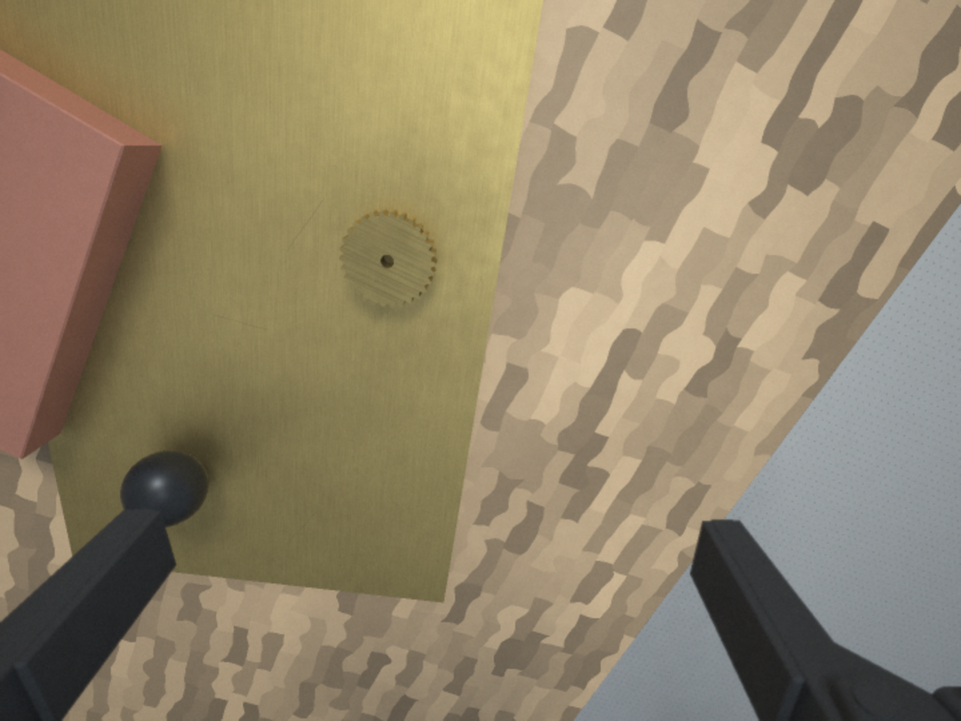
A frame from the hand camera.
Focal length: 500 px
Is the gripper currently to the right of the ball, so that it must move left?
yes

tell me up or down in the wrist image to point at the gear
up

Please estimate the fingertips' distance from point column 8, row 36. [inches] Roughly is fine. Write numbers in words.
eleven inches

What is the two-direction offset between the gripper axis and point column 657, row 560 in inches? Roughly is fine. Write numbers in words.
right by five inches, down by seven inches

How far forward along the approach axis does the ball sit relative to the gripper's fingertips in inches? Roughly is fine. Write numbers in words.
five inches

how much to move the arm left or right and up or down so it lines up with point column 615, row 64
[inches] Roughly is fine. Write numbers in words.
right by three inches, up by four inches

Is the gear on the left or right of the gripper as seen in the photo?
left

How far ahead of the fingertips, along the gripper's axis, is the gear in inches? Roughly is fine. Write numbers in words.
six inches

